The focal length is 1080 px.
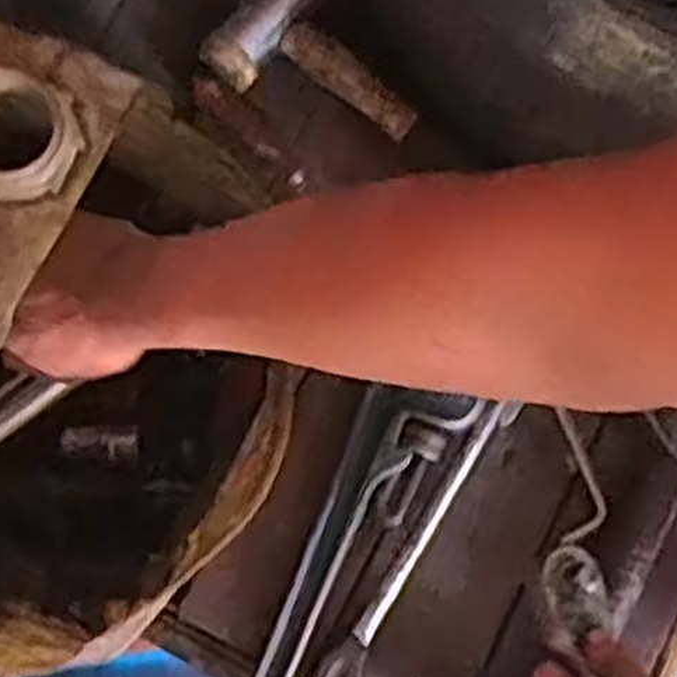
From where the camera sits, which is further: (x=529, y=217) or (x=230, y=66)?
(x=230, y=66)

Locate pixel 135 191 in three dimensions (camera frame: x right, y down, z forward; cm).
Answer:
(-13.0, -9.4, 68.4)

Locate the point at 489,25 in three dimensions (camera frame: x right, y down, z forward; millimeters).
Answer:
(94, -193, 650)

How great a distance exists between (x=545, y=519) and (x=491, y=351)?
376mm

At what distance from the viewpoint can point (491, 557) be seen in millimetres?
718

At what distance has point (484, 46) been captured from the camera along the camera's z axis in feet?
2.17

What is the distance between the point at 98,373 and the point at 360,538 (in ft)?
0.76

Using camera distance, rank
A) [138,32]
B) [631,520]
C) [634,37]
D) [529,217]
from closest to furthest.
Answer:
[529,217], [634,37], [631,520], [138,32]

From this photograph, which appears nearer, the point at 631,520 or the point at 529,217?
the point at 529,217

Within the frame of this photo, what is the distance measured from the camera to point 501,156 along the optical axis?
2.264 feet

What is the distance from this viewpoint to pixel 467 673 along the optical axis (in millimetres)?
717

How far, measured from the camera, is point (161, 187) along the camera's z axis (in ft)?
2.25

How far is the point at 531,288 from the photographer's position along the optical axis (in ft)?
1.09

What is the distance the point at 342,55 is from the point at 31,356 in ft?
1.01

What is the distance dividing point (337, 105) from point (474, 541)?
12.21 inches

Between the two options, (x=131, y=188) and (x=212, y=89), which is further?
(x=212, y=89)

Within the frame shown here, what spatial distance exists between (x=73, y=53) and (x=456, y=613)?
1.421 ft

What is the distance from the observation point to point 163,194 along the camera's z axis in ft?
2.27

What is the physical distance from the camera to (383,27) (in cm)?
69.9

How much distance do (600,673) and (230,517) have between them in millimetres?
215

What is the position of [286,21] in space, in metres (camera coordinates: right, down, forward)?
(-0.037, -0.225, 0.747)

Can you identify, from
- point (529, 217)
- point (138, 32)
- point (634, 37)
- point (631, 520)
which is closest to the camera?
point (529, 217)

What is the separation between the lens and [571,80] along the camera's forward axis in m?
0.64
